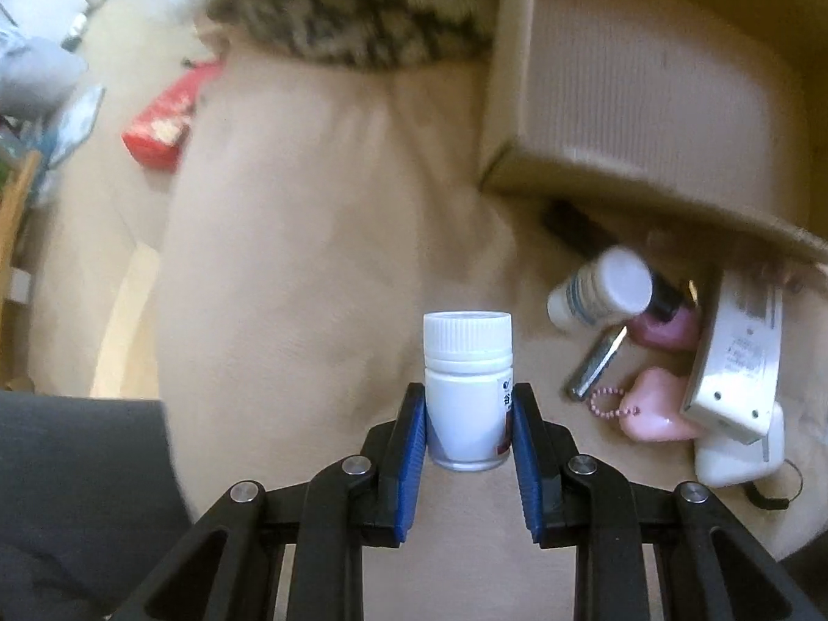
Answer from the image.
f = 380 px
The true width of the white pill bottle at 467,346 is 2.4 centimetres.
The direct distance between the cardboard box at 680,63 and the white pill bottle at 467,346 works out to 20.5 centimetres.
The estimated depth of the cardboard box at 680,63 from the camera is 16.4 centimetres.
